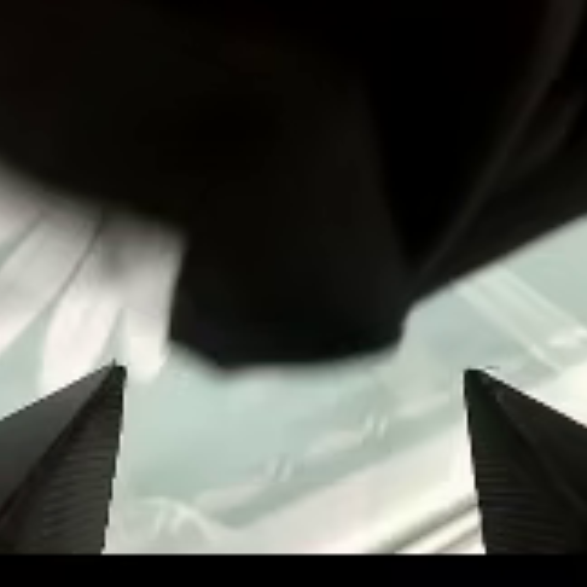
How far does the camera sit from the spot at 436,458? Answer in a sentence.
The range from the camera to the spot at 436,458 is 30.4 cm.

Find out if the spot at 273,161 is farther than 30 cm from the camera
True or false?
false

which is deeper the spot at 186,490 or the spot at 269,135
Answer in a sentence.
Of the spot at 186,490 and the spot at 269,135, the more distant from the viewpoint is the spot at 186,490.

